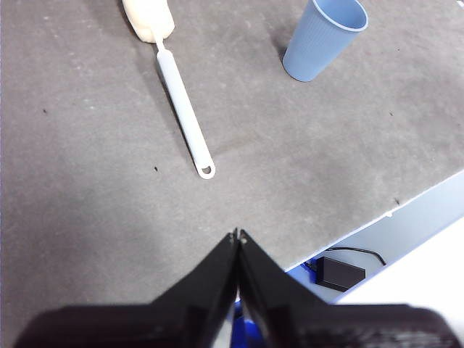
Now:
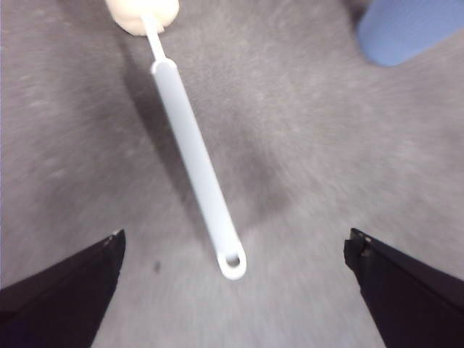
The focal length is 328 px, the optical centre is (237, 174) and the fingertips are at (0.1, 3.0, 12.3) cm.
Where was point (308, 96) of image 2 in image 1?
[253, 90]
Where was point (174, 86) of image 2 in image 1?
[171, 64]
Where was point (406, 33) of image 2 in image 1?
[310, 54]
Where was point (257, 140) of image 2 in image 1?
[222, 108]
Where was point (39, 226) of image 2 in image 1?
[79, 134]
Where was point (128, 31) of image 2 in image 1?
[140, 37]
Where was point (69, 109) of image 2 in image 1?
[100, 75]
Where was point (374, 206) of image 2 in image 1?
[295, 154]
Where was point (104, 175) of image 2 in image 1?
[122, 113]
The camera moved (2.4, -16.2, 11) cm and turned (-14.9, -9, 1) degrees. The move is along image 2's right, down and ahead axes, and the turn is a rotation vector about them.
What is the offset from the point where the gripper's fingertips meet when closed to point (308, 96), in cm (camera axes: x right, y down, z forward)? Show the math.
Same point in image 1: (253, 90)
Lens distortion: small
With the camera's turn undone = (253, 90) rotated by (14.9, 9, -1) degrees = (308, -14)
Shift in y = -14 - 96 = -110 px
Pixels from centre = -14 - 174 = -188 px
Depth = (focal length × move down - pixels from centre × move ahead) / shift = (328 × (-16.2) - (-188) × 11) / (-110) = (-5313.6 - (-2068)) / (-110) = -3245.6 / (-110) = 29.5 cm
Right of the camera = (x - centre x) × depth / focal length = (308 - 237) × 29.5 / 328 = 6.4 cm
Down from the camera = (y - centre y) × depth / focal length = (96 - 174) × 29.5 / 328 = -7.0 cm
Offset = (right, down, depth) - fingertips = (6.4, -7.0, 29.5) - (0.1, 3.0, 12.3) = (6.3, -10.0, 17.2) cm
Between the fingers? no
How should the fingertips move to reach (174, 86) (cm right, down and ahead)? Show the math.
Same point in image 1: (171, 64)
Lens distortion: small
With the camera's turn undone = (171, 64) rotated by (14.9, 9, -1) degrees = (216, -38)
Shift in y = -38 - 86 = -124 px
Pixels from centre = -38 - 174 = -212 px
Depth = (focal length × move down - pixels from centre × move ahead) / shift = (328 × (-16.2) - (-212) × 11) / (-124) = (-5313.6 - (-2332)) / (-124) = -2981.6 / (-124) = 24.0 cm
Right of the camera = (x - centre x) × depth / focal length = (174 - 237) × 24.0 / 328 = -4.6 cm
Down from the camera = (y - centre y) × depth / focal length = (86 - 174) × 24.0 / 328 = -6.4 cm
Offset = (right, down, depth) - fingertips = (-4.6, -6.4, 24.0) - (0.1, 3.0, 12.3) = (-4.7, -9.4, 11.7) cm
Between the fingers? no
